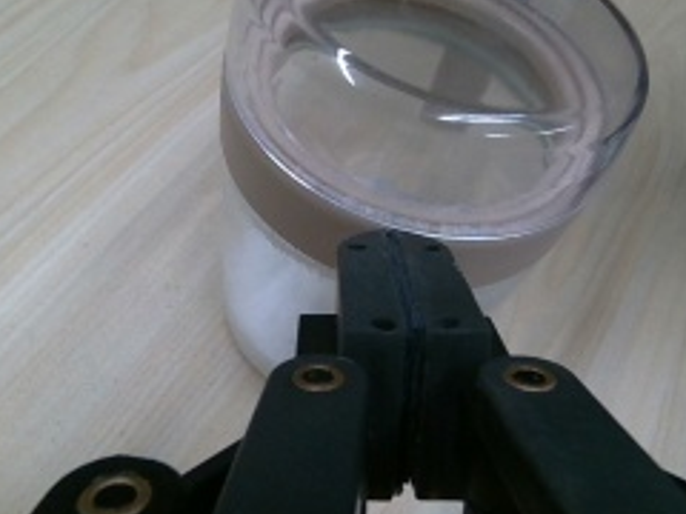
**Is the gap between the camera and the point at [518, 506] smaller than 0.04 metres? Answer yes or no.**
No.

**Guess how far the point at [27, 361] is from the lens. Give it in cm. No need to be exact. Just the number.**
17

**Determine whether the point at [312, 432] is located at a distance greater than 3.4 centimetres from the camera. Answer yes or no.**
Yes.

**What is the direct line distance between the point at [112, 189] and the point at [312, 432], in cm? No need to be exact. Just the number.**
17

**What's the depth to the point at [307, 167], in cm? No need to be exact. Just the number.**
12

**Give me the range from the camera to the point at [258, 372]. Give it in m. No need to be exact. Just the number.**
0.18

